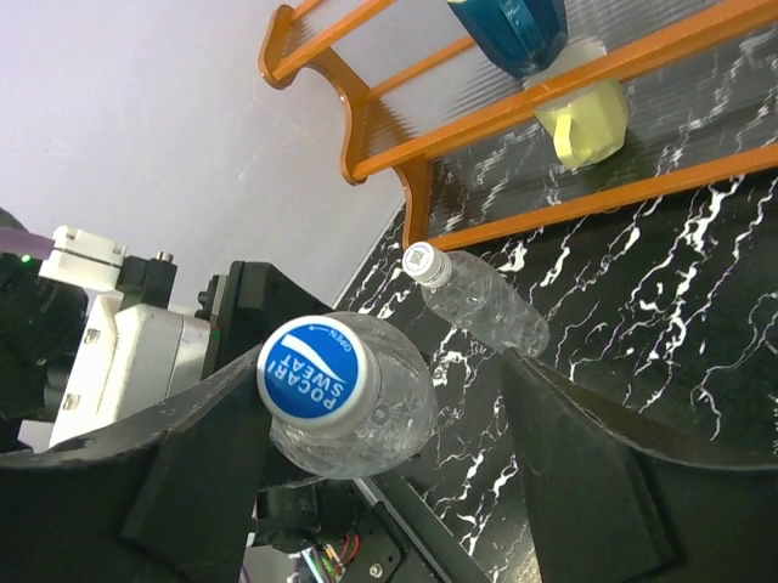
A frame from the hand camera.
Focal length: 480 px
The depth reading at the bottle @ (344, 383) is twelve centimetres.
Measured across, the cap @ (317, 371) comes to three centimetres.
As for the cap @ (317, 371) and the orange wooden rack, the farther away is the orange wooden rack.
